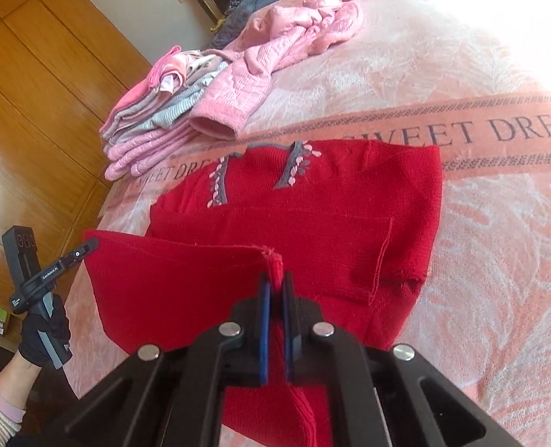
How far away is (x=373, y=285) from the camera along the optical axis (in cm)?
21.2

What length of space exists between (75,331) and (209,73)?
0.73 metres

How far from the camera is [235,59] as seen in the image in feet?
1.89

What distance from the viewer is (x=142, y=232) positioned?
0.50 meters

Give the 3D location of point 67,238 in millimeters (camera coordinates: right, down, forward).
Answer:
(-1411, 117, 1339)

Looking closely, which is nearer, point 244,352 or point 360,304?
point 244,352

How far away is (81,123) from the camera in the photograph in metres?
1.39

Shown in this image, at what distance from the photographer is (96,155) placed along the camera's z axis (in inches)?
59.86

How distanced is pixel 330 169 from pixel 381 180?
75mm

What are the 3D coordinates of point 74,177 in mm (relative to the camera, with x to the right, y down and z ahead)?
(-1405, -310, 1381)

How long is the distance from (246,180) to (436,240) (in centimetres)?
27.8

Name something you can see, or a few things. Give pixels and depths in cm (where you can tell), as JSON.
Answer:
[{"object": "red sweater", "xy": [295, 210], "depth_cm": 29.7}, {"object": "bed", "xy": [506, 256]}]

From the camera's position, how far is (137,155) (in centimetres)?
61.5

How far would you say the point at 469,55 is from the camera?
0.28 meters

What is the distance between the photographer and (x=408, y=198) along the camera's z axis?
22.6 centimetres

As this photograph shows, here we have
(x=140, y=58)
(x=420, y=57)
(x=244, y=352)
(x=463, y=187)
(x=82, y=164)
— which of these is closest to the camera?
(x=244, y=352)

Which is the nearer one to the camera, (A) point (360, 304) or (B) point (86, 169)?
(A) point (360, 304)

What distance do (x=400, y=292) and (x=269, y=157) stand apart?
0.830 feet
